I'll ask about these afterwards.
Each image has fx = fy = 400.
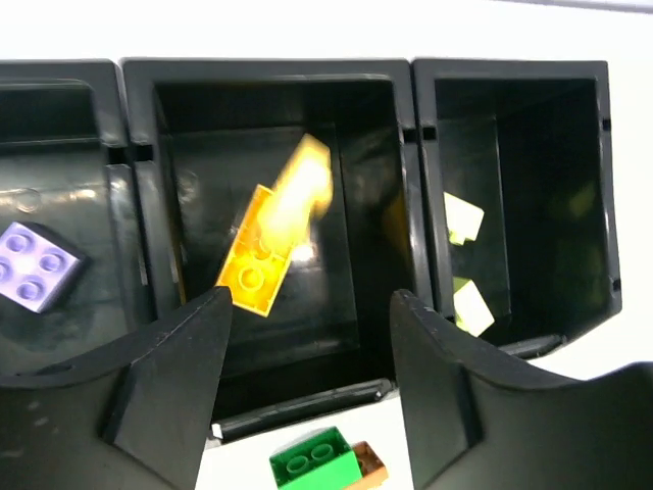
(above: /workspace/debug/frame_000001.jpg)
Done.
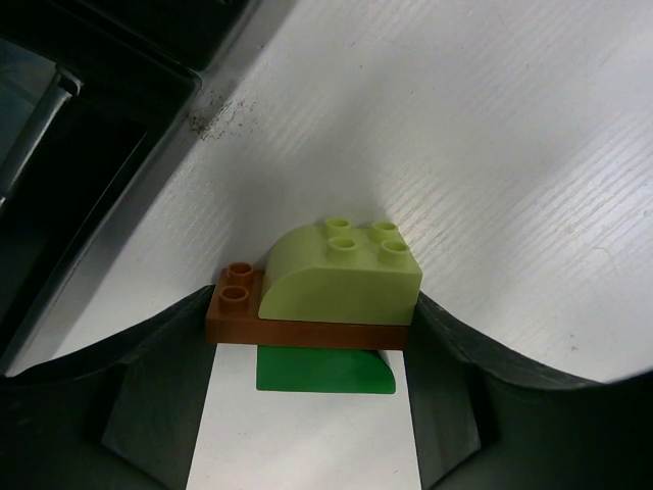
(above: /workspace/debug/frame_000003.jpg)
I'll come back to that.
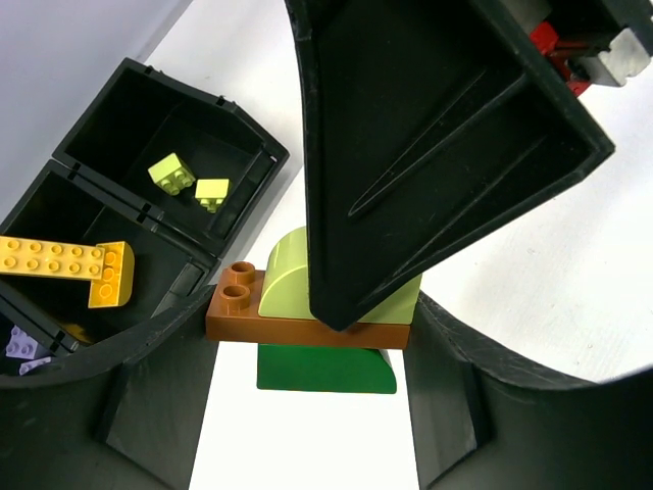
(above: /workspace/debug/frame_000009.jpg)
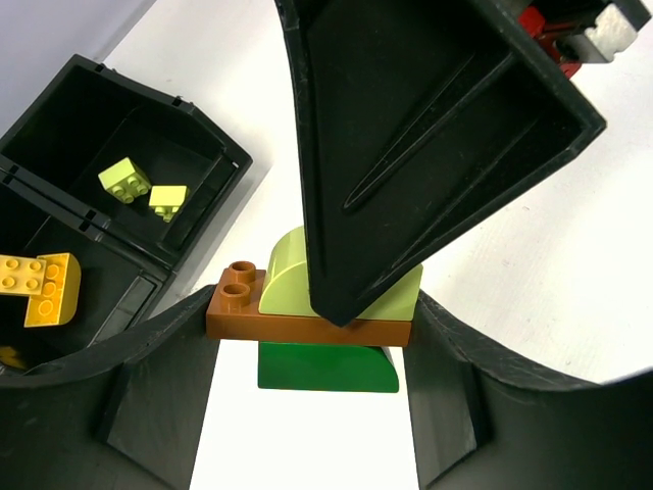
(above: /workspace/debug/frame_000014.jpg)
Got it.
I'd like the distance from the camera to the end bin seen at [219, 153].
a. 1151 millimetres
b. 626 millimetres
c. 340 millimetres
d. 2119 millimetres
c

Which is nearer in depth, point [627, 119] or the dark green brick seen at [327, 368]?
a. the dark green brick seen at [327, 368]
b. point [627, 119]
a

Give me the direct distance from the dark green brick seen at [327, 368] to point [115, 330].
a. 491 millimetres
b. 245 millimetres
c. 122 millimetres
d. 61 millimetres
b

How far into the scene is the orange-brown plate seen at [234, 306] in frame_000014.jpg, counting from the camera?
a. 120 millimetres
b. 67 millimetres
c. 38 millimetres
a

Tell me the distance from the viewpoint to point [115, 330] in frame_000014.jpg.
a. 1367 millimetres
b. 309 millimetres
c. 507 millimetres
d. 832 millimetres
b

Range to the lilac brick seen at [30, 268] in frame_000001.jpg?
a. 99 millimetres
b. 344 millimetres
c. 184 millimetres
c

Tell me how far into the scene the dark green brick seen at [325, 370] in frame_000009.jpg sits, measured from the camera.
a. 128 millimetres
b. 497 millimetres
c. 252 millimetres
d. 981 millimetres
a

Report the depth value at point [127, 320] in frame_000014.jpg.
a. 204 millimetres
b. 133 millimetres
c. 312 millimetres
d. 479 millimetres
c

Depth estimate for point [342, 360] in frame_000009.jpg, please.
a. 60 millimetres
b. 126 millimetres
b

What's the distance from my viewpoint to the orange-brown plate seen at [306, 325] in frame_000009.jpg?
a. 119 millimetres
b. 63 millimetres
a

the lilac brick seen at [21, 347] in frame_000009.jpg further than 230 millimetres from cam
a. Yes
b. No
a

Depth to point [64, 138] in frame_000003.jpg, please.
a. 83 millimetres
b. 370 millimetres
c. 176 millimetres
a

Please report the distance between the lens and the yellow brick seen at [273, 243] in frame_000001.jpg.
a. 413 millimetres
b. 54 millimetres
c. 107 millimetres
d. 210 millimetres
d

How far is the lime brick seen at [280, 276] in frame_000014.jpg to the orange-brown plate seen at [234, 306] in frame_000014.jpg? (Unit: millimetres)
19 millimetres.

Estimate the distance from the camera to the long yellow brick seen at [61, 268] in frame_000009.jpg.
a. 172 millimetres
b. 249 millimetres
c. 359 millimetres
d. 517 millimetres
c

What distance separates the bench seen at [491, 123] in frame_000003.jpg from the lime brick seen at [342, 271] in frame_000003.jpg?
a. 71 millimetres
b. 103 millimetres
a

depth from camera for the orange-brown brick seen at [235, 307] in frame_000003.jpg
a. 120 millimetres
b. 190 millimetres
a

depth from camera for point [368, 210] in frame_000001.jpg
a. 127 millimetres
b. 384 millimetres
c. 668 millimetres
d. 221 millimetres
d

